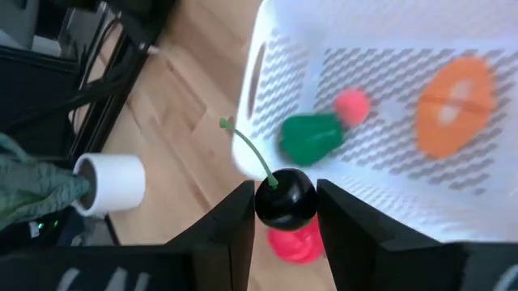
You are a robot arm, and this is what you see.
the wooden tabletop near (190, 121) to the tupperware near (388, 104) straight line: 26 centimetres
the small pink ball near (351, 104) breadth: 3 centimetres
further back: the dark cherry near (285, 199) or the white pot near (112, 183): the white pot
measured distance the red ball near (293, 245) to the white pot near (112, 183): 30 centimetres
